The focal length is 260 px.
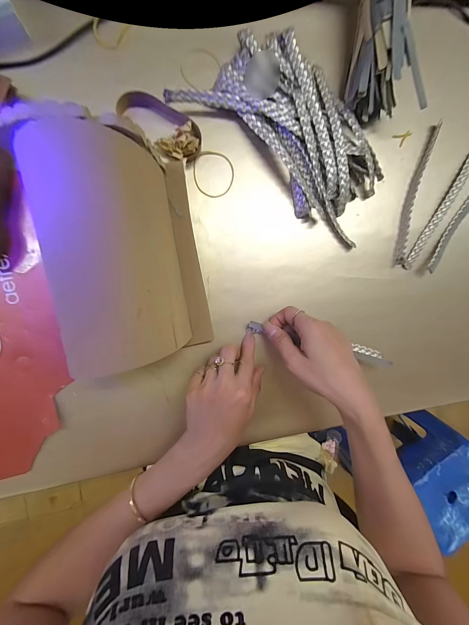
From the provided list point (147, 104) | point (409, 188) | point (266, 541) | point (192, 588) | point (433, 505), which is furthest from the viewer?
point (433, 505)

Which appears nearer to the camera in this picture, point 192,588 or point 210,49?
point 192,588

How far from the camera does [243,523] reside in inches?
8.16

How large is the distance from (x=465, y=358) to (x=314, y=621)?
0.379 metres

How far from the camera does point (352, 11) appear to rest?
1.003 ft

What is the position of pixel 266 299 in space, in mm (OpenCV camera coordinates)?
(41, -16, 333)

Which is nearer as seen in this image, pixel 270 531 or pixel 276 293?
pixel 270 531

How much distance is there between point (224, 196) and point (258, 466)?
0.323 metres

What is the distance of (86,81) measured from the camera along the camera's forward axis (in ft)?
0.976

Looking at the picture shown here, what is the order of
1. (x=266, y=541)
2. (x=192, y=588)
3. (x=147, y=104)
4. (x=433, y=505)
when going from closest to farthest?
(x=192, y=588)
(x=266, y=541)
(x=147, y=104)
(x=433, y=505)

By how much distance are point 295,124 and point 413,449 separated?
90.7 cm

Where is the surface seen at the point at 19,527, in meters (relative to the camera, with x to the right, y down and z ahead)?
(-0.811, 0.810, 0.993)

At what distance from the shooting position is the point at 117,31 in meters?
0.286

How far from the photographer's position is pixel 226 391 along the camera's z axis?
277 millimetres

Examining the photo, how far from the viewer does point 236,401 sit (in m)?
0.277

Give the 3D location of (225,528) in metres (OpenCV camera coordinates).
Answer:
(-0.007, 0.168, 0.204)

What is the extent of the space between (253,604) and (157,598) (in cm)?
6.2

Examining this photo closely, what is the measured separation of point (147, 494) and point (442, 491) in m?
0.863

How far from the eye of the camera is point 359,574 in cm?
17.8

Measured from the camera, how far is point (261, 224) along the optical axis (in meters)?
0.327

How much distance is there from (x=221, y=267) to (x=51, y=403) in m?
0.251

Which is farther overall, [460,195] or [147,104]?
[460,195]

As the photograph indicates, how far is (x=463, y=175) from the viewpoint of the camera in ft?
1.143
